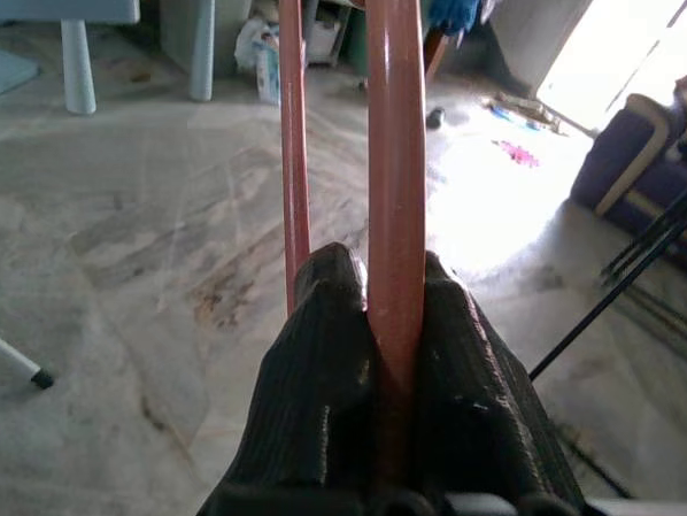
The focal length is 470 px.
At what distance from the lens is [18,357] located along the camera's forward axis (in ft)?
2.591

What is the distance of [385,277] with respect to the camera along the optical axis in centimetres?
6.5

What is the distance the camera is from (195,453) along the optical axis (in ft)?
2.699

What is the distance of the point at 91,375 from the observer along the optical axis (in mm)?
850

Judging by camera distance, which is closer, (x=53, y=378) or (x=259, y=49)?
(x=53, y=378)

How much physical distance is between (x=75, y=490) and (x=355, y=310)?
34.39 inches

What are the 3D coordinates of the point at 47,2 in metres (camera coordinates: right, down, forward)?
(-0.231, -0.199, 0.357)

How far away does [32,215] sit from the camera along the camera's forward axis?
1.044 metres

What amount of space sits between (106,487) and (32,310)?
37.5cm

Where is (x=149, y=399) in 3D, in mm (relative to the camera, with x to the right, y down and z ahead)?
(-357, 261, 855)

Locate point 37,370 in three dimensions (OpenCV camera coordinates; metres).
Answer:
(-0.531, 0.195, 0.798)

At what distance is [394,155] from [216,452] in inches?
34.70

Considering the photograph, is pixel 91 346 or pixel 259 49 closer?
pixel 91 346

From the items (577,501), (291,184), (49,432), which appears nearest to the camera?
(577,501)

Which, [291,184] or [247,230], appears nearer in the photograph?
[291,184]

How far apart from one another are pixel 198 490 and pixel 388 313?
85.8 centimetres

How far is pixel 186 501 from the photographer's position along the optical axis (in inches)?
30.42

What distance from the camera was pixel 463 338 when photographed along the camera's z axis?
0.062 metres

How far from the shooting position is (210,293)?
3.467ft

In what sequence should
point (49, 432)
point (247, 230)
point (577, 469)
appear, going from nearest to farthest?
1. point (49, 432)
2. point (577, 469)
3. point (247, 230)

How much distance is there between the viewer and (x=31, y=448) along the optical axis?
753 millimetres

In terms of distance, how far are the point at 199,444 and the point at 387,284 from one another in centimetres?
87.8
